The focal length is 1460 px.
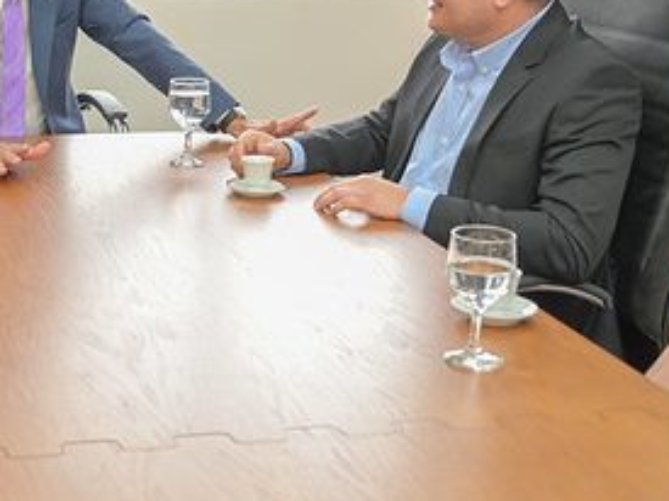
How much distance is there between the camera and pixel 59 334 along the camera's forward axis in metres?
1.70

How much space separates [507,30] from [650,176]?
0.33 m

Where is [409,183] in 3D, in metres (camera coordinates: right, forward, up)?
(0.13, 2.61, 0.12)

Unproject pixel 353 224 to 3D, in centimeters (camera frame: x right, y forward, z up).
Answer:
(3, 226, 4)

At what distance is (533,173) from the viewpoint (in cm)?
239

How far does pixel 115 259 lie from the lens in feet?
6.63

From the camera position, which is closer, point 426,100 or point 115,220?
point 115,220

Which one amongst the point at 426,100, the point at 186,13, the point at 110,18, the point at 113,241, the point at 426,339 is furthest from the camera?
the point at 186,13

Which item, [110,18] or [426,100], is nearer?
[426,100]

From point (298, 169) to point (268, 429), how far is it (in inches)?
47.3

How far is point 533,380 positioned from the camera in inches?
64.2

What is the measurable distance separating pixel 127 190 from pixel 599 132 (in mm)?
769

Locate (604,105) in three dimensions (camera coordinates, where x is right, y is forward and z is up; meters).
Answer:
(0.42, 2.31, 0.23)

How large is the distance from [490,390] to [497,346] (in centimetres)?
15

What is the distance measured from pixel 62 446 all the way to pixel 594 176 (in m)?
1.16

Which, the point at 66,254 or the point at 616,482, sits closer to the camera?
the point at 616,482

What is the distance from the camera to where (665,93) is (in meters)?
2.35

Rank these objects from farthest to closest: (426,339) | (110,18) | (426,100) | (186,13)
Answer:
(186,13), (110,18), (426,100), (426,339)

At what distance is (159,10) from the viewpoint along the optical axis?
418cm

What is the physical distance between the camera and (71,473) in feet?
4.33

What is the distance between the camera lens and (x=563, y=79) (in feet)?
7.69

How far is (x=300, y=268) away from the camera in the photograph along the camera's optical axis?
2.01 meters

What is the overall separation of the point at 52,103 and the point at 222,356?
6.09ft
